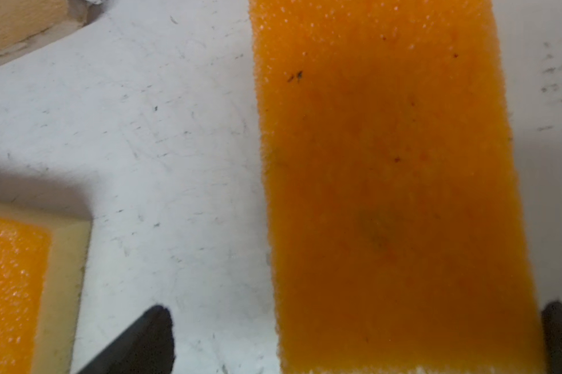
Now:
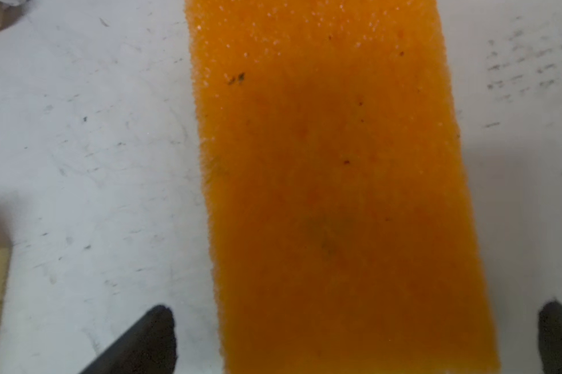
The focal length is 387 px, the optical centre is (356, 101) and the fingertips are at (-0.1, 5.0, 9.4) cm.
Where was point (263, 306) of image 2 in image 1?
[316, 290]
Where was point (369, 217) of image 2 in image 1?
[418, 214]
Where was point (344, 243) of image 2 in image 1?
[394, 236]
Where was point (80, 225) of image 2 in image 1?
[150, 205]
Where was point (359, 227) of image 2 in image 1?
[409, 222]
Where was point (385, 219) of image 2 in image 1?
[434, 216]
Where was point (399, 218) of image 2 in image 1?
[448, 217]
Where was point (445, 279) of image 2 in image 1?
[493, 277]
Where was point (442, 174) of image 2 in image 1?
[493, 176]
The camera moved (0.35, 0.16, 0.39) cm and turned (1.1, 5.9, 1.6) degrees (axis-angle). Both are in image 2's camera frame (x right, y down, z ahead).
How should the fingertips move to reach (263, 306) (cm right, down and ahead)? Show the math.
In image 1: (316, 290)
Lens distortion: small
Corrected for the turn = (316, 290) rotated by (-1.1, -5.9, -1.6) degrees = (280, 304)
Disparity in x = 280 - 263 = 17 px
Pixels from centre = 280 - 356 = -76 px
Depth = (focal length * move right - pixels from centre * move ahead) / disparity = (387 * 0.35 - (-76) * 0.39) / 17 = (135.45 - (-29.64)) / 17 = 165.09 / 17 = 9.7 cm
Right of the camera ~ -2.3 cm
Down from the camera ~ 4.8 cm
Offset = (right, down, depth) - fingertips = (-2.3, 4.8, 9.7) - (-0.1, 5.0, 9.4) = (-2.2, -0.2, 0.3) cm
Between the fingers? maybe
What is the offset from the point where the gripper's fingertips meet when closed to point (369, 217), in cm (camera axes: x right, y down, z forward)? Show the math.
In image 1: (418, 214)
Lens distortion: small
Corrected for the turn = (418, 214) rotated by (-1.1, -5.9, -1.6) degrees = (381, 220)
Disparity in x = 381 - 369 = 12 px
Pixels from centre = 381 - 356 = 25 px
Depth = (focal length * move right - pixels from centre * move ahead) / disparity = (387 * 0.35 - 25 * 0.39) / 12 = (135.45 - 9.75) / 12 = 125.7 / 12 = 10.5 cm
Right of the camera ~ 0.3 cm
Down from the camera ~ 2.9 cm
Offset = (right, down, depth) - fingertips = (0.3, 2.9, 10.5) - (-0.1, 5.0, 9.4) = (0.4, -2.1, 1.1) cm
Between the fingers? no
